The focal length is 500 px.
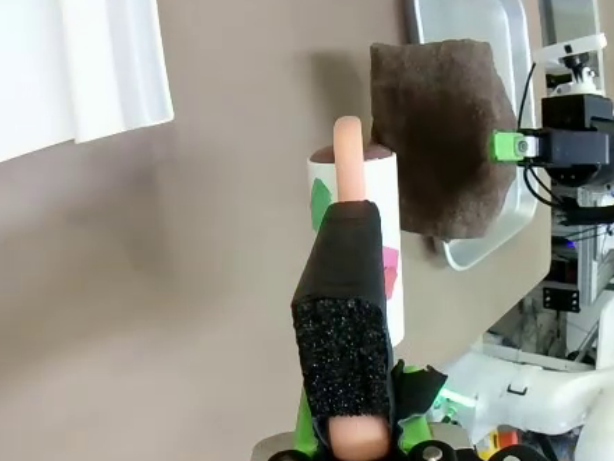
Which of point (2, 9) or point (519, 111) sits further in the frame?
point (519, 111)

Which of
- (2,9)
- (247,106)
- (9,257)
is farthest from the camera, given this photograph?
(247,106)

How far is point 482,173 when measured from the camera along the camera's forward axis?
0.37m

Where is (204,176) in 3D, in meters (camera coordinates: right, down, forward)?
(-0.075, -0.040, 0.364)

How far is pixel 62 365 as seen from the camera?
0.968 feet

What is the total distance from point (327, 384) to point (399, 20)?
0.49 metres

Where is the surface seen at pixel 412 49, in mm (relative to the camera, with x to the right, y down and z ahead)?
(75, -135, 353)

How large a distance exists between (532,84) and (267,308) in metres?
0.58

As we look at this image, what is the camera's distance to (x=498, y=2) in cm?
65.8

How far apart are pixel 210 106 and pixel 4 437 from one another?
0.881 ft

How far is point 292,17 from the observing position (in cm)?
40.6

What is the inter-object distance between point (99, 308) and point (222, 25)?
0.22 meters

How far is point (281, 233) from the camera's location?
41.9 cm

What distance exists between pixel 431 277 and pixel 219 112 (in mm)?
337

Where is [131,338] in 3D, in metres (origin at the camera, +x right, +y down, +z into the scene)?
(-0.123, 0.072, 0.330)

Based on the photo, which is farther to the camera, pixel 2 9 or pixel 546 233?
pixel 546 233

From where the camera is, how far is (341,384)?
0.345ft

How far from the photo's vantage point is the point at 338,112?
45.4cm

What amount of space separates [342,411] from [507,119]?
33.0cm

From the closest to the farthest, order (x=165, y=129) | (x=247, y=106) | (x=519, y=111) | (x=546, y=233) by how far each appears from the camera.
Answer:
1. (x=165, y=129)
2. (x=247, y=106)
3. (x=519, y=111)
4. (x=546, y=233)

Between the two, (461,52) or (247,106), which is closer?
(461,52)

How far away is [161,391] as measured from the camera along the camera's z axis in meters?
0.35

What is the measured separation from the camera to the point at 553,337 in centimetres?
262.9
